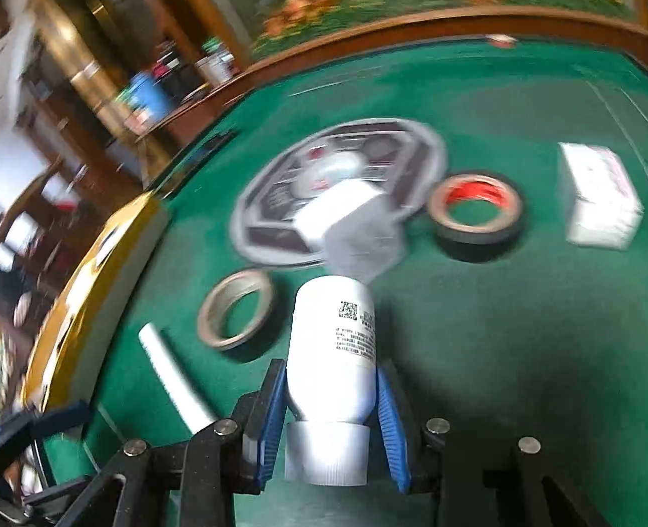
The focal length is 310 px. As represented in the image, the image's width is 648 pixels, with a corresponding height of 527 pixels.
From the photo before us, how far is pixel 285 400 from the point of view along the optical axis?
10.2cm

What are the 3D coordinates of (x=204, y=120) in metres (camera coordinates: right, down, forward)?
(-0.641, -0.774, 1.444)

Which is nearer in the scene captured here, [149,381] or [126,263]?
[149,381]

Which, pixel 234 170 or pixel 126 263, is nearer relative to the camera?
pixel 126 263

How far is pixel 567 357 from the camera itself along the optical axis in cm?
9.6

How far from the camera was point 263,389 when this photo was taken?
0.093 m

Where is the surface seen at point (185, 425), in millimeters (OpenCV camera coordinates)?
(-85, 96, 155)

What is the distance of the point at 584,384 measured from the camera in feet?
0.280

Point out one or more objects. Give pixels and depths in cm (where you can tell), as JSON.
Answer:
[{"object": "small box", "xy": [601, 197]}, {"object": "white bottle", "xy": [333, 350], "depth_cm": 10.4}, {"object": "green counter", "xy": [533, 350], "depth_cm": 10.6}]

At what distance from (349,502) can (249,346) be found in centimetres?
10.4

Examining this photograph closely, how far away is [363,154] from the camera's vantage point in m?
0.252

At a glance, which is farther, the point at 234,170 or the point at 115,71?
the point at 115,71

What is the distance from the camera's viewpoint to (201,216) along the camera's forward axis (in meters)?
0.314

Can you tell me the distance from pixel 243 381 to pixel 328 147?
0.225m

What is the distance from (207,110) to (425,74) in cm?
138.5

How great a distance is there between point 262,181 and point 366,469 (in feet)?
0.898

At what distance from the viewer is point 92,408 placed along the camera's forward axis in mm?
202

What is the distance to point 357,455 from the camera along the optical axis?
8.7cm
